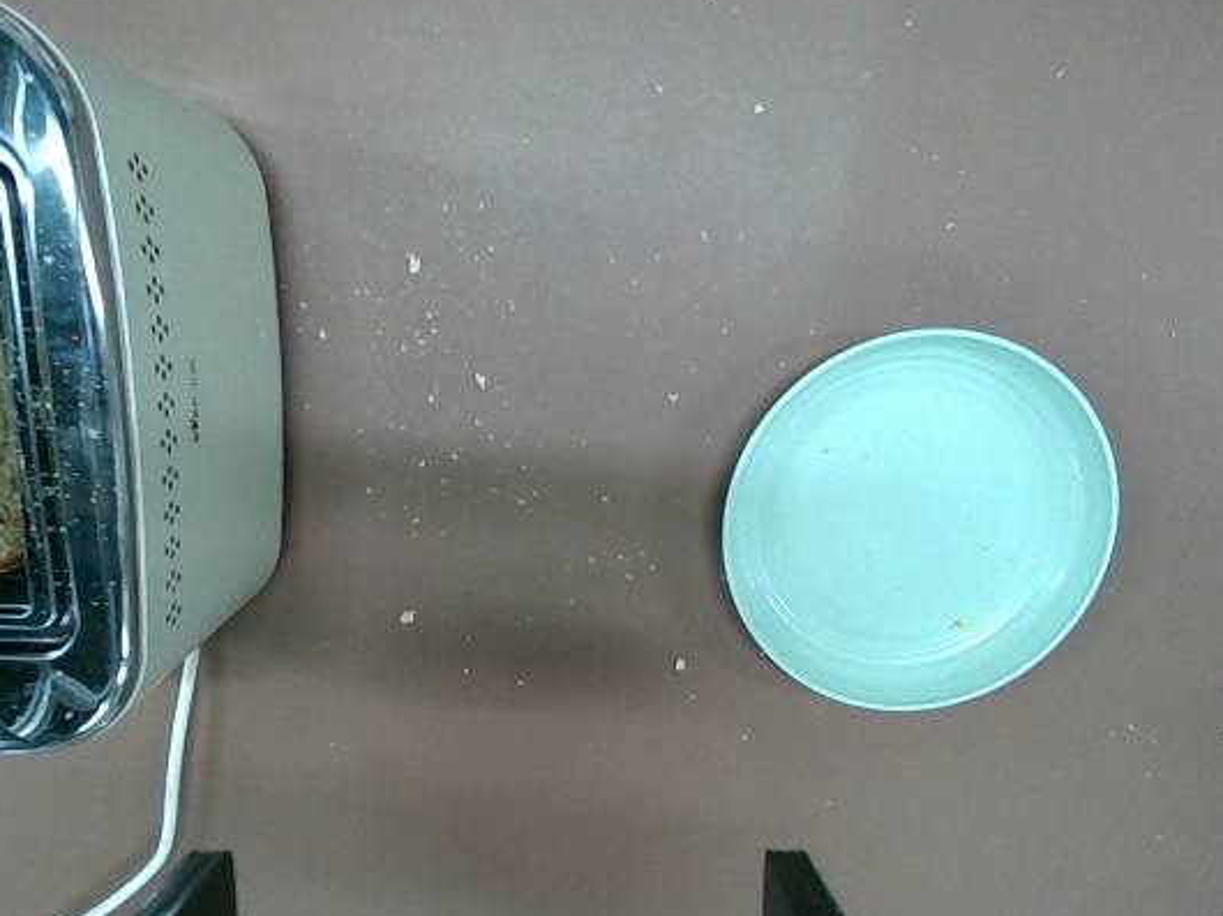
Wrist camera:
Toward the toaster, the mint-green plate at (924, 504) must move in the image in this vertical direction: up.
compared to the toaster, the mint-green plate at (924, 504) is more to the right in this shot.
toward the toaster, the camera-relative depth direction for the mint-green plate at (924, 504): closer
